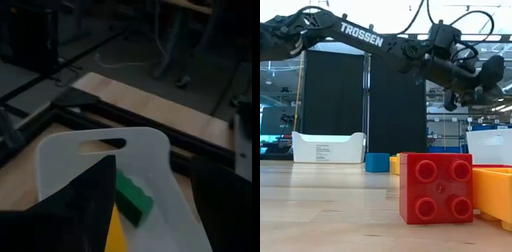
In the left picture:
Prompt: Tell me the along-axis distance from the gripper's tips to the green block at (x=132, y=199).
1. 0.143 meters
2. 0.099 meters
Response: 2

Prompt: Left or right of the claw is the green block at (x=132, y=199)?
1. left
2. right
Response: 1

